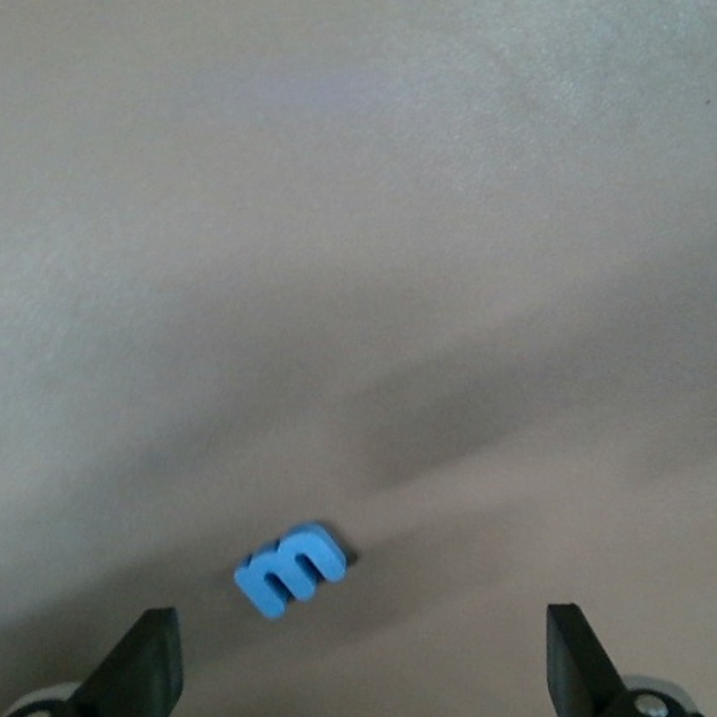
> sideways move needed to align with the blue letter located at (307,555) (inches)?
left: 0.9 inches
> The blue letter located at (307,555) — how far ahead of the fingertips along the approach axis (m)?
0.057 meters
